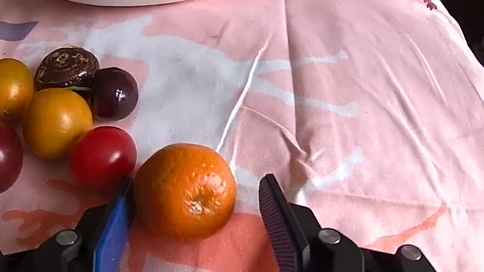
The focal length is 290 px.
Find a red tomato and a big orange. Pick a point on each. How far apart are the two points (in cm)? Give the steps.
Red tomato: pixel (103, 158), depth ≈ 11.8 cm
Big orange: pixel (185, 190), depth ≈ 10.2 cm
Offset across the image ≈ 3.7 cm
Depth offset = 11.8 - 10.2 = 1.6 cm
Distance = √(offset across the image² + depth offset²) = √(3.7² + 1.6²) = 4.0 cm
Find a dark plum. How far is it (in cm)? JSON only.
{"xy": [115, 93], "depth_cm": 14.4}
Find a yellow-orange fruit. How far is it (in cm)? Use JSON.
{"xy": [57, 122], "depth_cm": 12.2}
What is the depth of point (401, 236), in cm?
11.4
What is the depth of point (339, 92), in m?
0.173
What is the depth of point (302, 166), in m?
0.140
